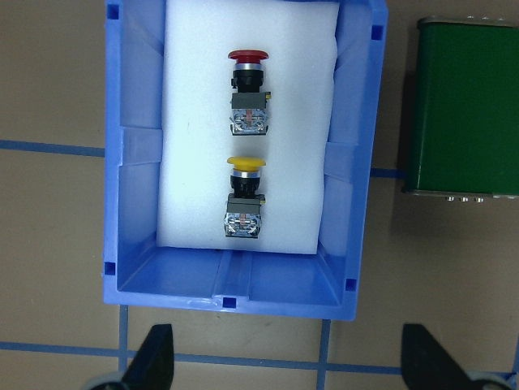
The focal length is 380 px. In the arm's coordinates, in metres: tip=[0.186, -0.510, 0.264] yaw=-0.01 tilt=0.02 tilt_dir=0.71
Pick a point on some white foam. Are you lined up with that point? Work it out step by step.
White foam: at (204, 28)
Going straight down, the gripper lands at: (271, 228)
Gap right in the image ≈ -0.062 m
Gap up in the image ≈ 0.201 m
Image right, in the arm's axes = (cos(yaw), sin(yaw)) = (cos(-0.01), sin(-0.01)) = (1.000, -0.010)
Image up, in the arm's axes = (-sin(yaw), cos(yaw)) = (0.010, 1.000)
Move = gap right × image right + gap up × image up = -0.062 × (1.000, -0.010) + 0.201 × (0.010, 1.000) = (-0.060, 0.202) m
Goal = tip + move = (0.186, -0.510) + (-0.060, 0.202) = (0.126, -0.308) m
Length of the move = √((-0.060)² + 0.202²) = 0.211 m
Lined up (within 0.02 m)? 0.211 ≥ 0.02, so no
